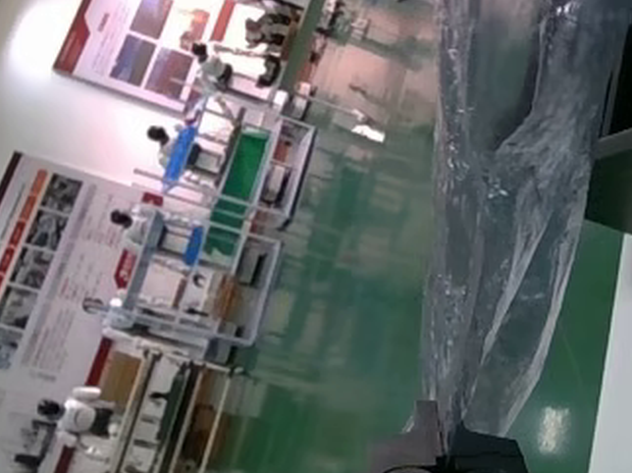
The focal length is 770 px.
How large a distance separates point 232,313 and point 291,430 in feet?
6.955

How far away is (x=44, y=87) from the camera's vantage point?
701.7 cm

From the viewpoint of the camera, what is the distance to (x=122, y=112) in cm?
709.2

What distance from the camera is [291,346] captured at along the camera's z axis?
525.8 cm

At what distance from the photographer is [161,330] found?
21.362ft

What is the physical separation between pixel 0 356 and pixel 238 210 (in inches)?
89.92

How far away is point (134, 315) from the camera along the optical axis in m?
6.438

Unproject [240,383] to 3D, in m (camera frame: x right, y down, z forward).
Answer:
(-0.583, 1.158, 6.448)

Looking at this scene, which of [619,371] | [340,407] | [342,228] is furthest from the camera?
[342,228]

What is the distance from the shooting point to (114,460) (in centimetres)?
624.6

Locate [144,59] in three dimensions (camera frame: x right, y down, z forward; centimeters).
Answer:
(-155.9, -162.2, 712.7)

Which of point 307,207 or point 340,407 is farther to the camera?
point 307,207

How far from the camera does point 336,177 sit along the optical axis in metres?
5.518

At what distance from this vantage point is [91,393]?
6.537 metres

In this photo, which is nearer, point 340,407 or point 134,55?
point 340,407

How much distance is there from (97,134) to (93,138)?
0.157 feet

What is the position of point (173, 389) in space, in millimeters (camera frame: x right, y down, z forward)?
(-1096, 1183, 6407)

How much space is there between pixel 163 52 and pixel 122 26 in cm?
43.4

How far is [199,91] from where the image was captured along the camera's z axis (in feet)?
22.407

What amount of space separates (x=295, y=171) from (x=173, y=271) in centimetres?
132.3

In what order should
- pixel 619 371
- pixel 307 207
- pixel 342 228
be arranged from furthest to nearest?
pixel 307 207, pixel 342 228, pixel 619 371

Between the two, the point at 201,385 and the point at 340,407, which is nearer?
the point at 340,407

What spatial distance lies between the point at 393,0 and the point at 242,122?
1762mm
